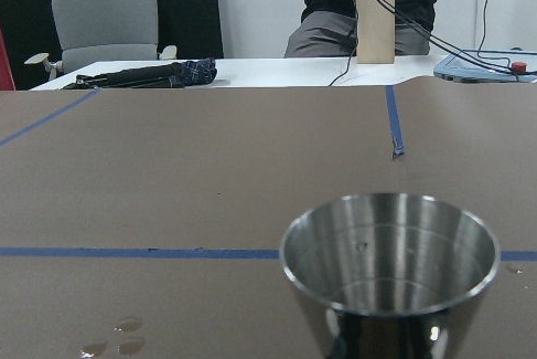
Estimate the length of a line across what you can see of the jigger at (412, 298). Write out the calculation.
Real span ≈ 3.7 cm
Opposite edges: (297, 298), (480, 298)
Apparent span = 480 - 297 = 183 px
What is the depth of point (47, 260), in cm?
32.4
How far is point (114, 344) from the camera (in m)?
0.25
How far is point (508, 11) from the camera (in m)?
2.49
